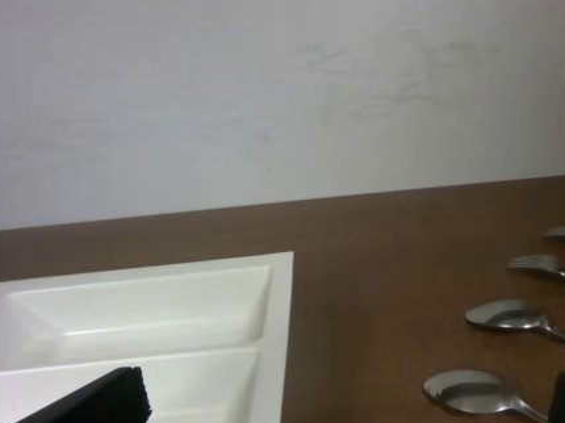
the shiny metal spoon at 469,392 vertical alignment error from the tool axis, hand camera (centimeters; use signs: + is down): 15.9
the shiny metal spoon at 469,392 L/R of the gripper: right
the shiny metal spoon at 469,392 distance to camera (centimeters): 30.6
